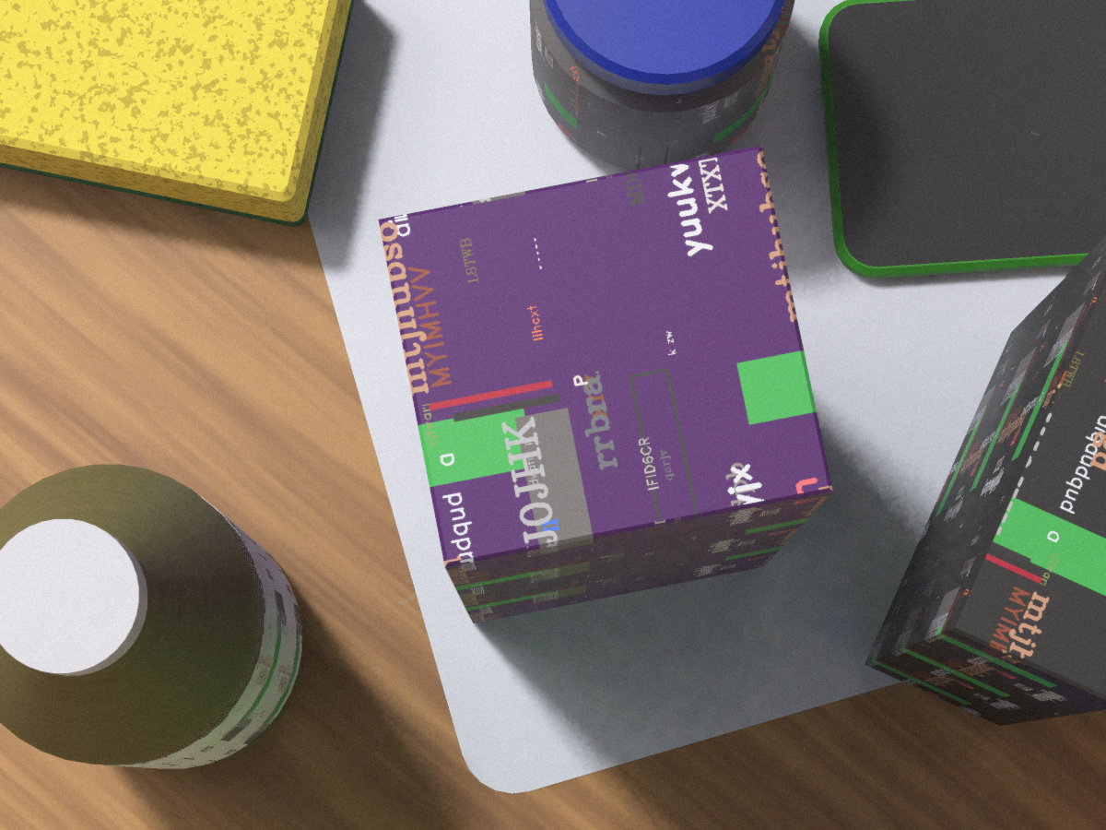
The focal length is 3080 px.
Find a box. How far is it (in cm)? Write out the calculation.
Location: (607, 383)
Endpoints: (417, 423), (802, 347)
Size in the image = sqrt((802 - 417)^2 + (423 - 347)^2) = 392 px
Real size: about 7.6 cm
Distance = focal length * real size / size in the image = 3080 * 7.6 / 392 = 59.7 cm
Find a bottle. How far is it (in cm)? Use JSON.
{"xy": [140, 623], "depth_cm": 60.5}
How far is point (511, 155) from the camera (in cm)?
80.3
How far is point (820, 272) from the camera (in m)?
0.799
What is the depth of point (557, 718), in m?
0.785
